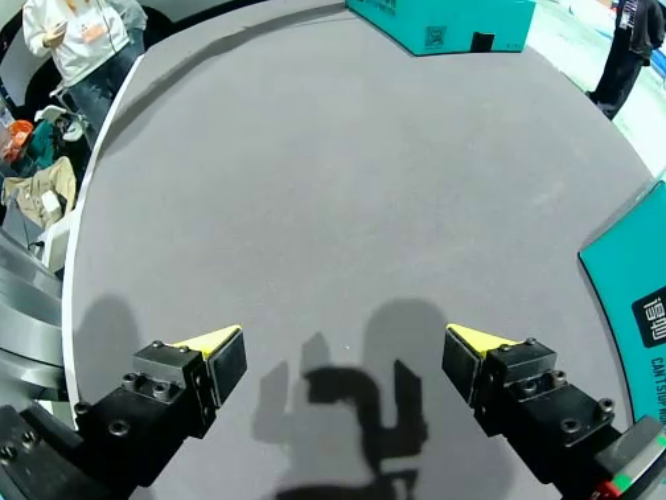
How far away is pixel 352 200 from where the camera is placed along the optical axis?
27.3cm

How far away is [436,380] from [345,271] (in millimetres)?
122

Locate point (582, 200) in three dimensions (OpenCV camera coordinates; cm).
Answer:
(31.3, -5.6, 24.4)

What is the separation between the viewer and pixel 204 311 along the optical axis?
24.0 centimetres

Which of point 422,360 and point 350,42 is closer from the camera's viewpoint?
point 422,360

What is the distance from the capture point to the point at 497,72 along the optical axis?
0.360 m

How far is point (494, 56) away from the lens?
0.386 metres

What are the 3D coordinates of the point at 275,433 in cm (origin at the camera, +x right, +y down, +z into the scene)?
(-4.8, 15.1, 19.2)

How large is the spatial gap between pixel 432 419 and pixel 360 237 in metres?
0.174

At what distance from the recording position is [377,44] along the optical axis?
411 millimetres

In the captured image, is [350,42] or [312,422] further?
[350,42]

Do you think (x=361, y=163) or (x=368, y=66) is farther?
(x=368, y=66)

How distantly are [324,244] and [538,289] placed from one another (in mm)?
213

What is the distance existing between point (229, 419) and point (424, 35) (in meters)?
0.573

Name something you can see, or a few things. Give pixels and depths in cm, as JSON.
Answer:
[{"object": "table", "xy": [313, 164], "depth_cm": 29.7}]

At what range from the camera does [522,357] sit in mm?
67

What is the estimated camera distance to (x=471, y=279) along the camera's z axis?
228mm

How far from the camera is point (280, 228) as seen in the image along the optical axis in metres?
0.268
